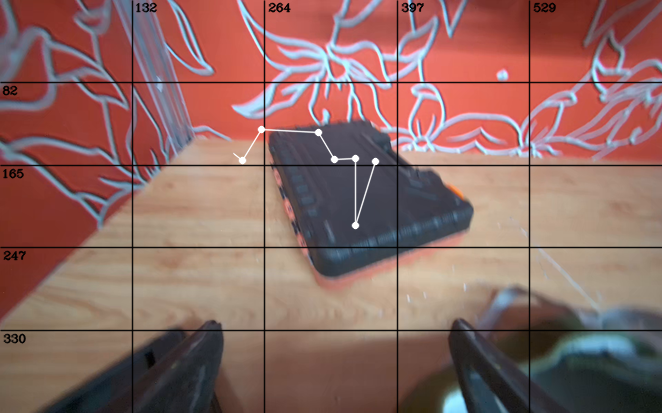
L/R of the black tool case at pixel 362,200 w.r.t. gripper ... right
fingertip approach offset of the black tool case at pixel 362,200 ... 6.4 in
